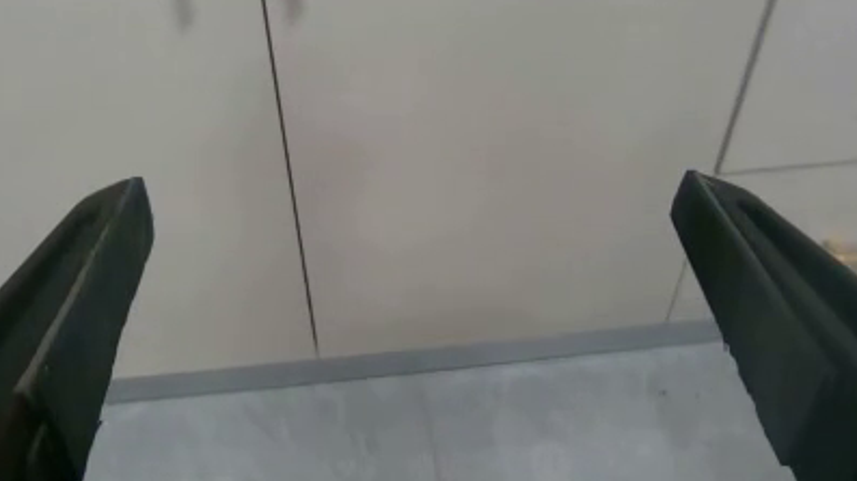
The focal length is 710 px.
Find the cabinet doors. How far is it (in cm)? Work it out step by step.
Pixel: (540, 72)
Endpoints: (281, 94), (735, 94)
Size in the image = 735 - 281 = 454 px
Physical size ≈ 39.6 cm
Depth = focal length × physical size / size in the image = 710 × 39.6 / 454 = 61.9 cm
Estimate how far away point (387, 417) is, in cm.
85.9
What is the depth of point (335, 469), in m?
0.809
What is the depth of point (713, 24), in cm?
57.7
